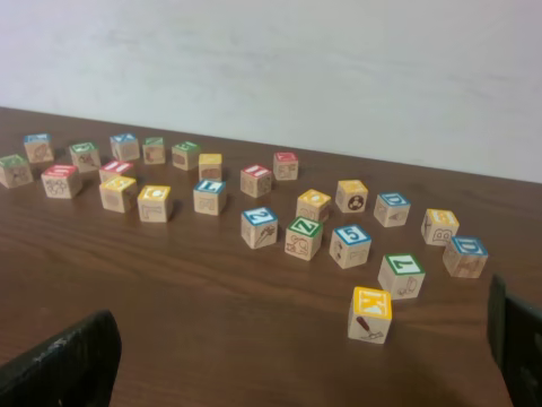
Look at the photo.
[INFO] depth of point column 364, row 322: 11.2 inches
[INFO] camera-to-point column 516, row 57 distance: 19.2 inches
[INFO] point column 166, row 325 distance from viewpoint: 11.9 inches
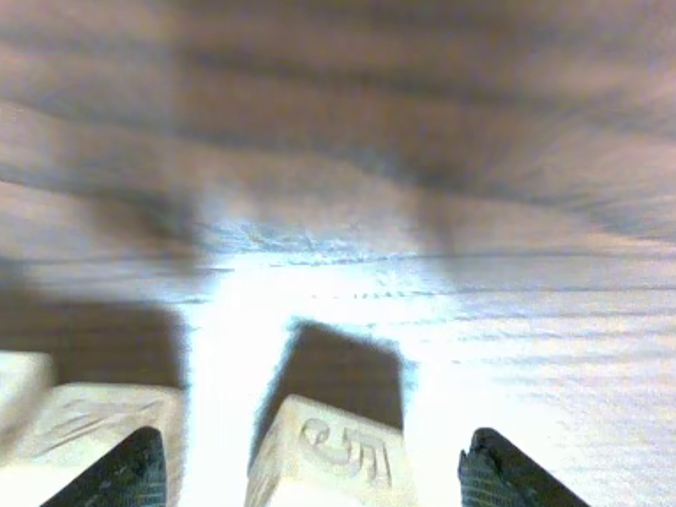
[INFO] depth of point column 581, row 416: 5.3 inches
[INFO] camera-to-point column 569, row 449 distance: 5.4 inches
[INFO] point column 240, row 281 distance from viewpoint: 4.7 inches
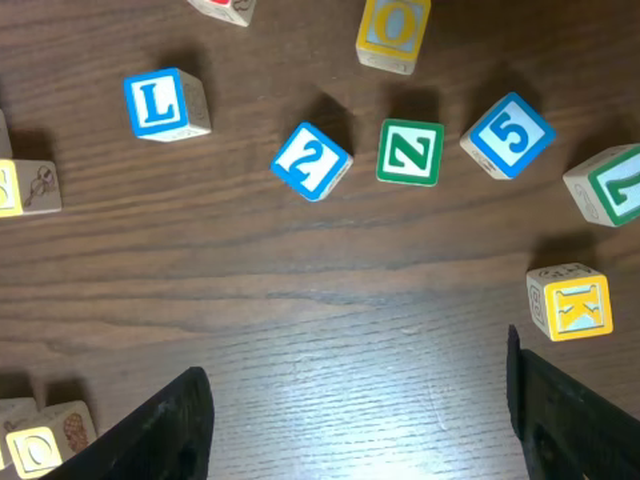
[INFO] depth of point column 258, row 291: 10.3 inches
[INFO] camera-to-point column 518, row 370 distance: 3.5 inches
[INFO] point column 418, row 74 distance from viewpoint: 9.0 inches
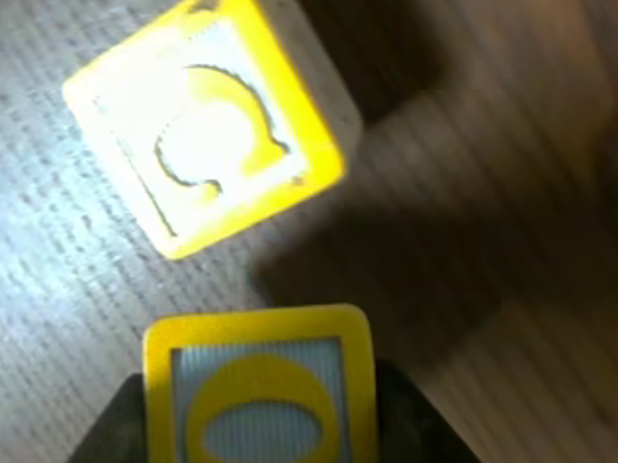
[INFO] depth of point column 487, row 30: 4.0 inches
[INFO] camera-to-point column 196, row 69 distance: 3.2 inches
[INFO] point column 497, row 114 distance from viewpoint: 4.2 inches
